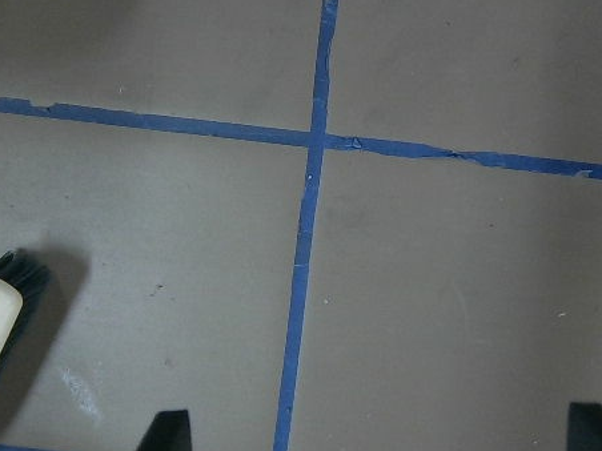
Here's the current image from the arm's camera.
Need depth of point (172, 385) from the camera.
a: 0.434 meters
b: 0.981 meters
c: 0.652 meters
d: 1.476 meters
a
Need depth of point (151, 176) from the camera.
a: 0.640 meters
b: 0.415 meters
b
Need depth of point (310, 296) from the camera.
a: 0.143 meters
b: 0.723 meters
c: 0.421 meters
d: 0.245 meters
c
